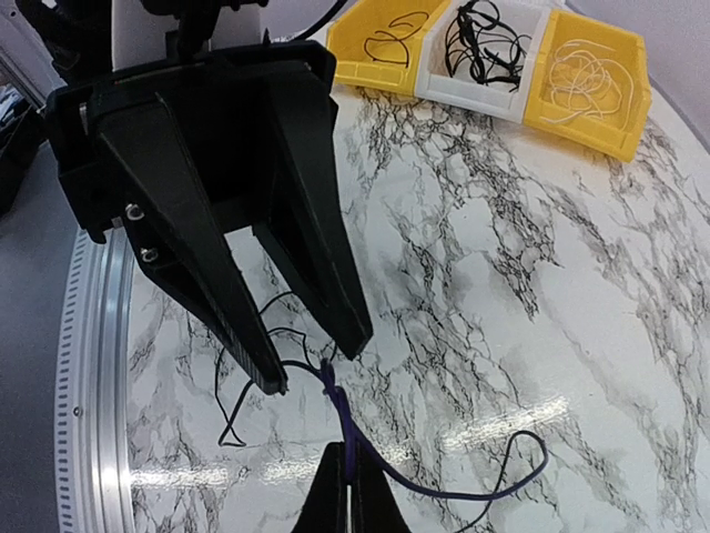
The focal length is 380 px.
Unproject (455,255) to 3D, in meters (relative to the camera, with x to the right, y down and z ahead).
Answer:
(0.094, -0.007, 0.320)

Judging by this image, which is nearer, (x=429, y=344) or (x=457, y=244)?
(x=429, y=344)

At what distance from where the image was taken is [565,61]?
1.237ft

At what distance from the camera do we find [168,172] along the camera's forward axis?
8.4 centimetres

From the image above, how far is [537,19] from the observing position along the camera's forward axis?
1.184 ft

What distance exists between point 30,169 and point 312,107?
83.8cm

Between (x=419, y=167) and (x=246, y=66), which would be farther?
(x=419, y=167)

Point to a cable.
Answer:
(341, 409)

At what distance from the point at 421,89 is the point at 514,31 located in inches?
6.86

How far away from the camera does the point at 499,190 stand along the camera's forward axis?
13.37 inches

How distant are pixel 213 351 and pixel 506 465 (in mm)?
262

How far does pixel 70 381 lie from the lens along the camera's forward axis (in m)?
0.35

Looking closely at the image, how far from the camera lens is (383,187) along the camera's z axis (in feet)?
1.21

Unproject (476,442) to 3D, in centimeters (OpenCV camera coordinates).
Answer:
(9.6, 13.1, 24.9)

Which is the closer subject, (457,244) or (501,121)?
(457,244)

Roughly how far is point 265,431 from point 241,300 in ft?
0.79

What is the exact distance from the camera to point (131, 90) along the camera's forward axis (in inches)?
3.53

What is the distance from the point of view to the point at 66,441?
1.032 feet
